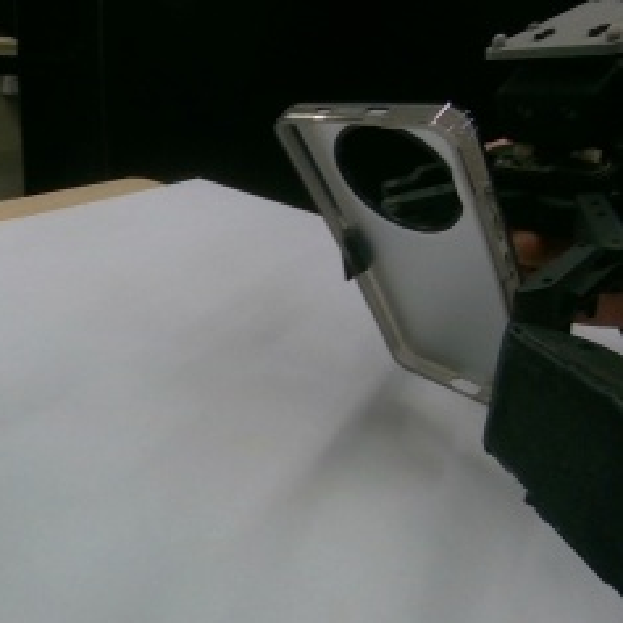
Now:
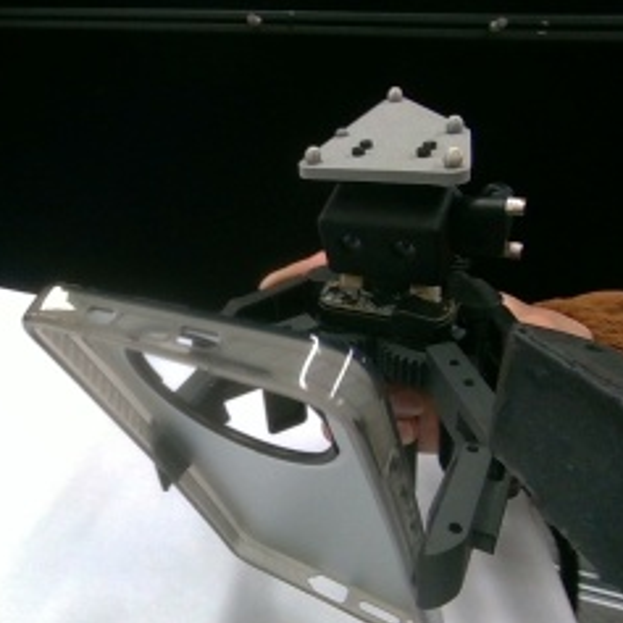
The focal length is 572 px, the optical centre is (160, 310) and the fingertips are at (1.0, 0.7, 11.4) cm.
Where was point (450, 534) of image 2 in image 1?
[542, 282]
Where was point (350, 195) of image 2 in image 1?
[527, 74]
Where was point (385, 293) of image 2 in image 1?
[549, 156]
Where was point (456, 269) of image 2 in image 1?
out of view
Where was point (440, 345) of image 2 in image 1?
[589, 194]
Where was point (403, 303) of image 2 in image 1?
[563, 163]
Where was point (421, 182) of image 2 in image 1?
[585, 54]
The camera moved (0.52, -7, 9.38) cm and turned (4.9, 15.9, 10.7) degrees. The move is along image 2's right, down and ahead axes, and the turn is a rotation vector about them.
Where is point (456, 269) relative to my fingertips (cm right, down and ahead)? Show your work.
Match in image 1: out of view, so can't triangulate
Depth by eye: about 21.5 cm
Right of the camera = (x - centre x) * depth / focal length = (456 - 160) * 21.5 / 572 = 11.1 cm
Down from the camera = (y - centre y) * depth / focal length = (269 - 310) * 21.5 / 572 = -1.5 cm
Offset = (right, down, depth) - fingertips = (11.1, -1.5, 21.5) - (1.0, 0.7, 11.4) = (10.1, -2.2, 10.1) cm
If I closed now, would that point be between the fingertips? no
